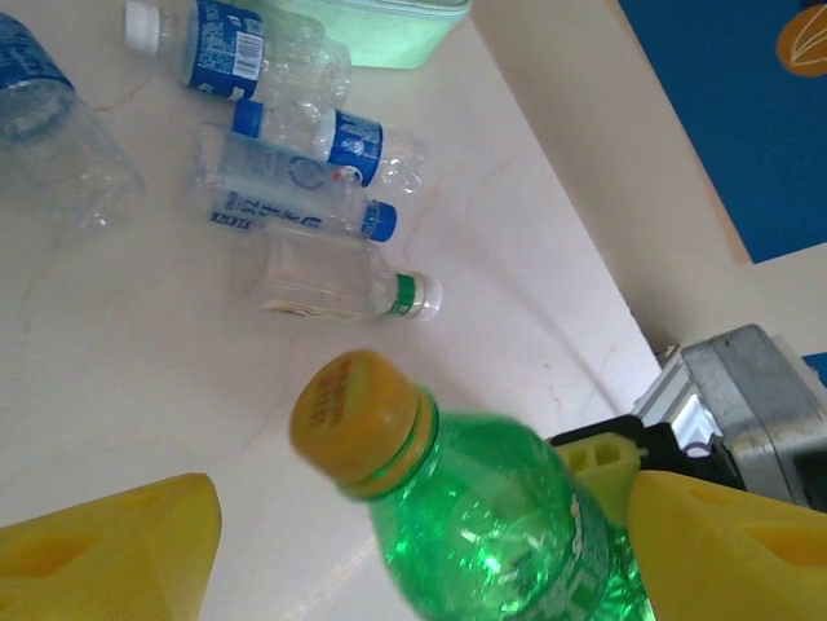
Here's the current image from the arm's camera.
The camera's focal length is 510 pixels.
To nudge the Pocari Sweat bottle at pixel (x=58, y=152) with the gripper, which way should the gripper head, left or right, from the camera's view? left
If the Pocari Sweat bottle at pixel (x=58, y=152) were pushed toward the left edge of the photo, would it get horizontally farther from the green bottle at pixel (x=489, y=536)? yes
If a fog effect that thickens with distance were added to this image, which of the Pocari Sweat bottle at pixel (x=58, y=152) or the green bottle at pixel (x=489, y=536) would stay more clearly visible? the green bottle
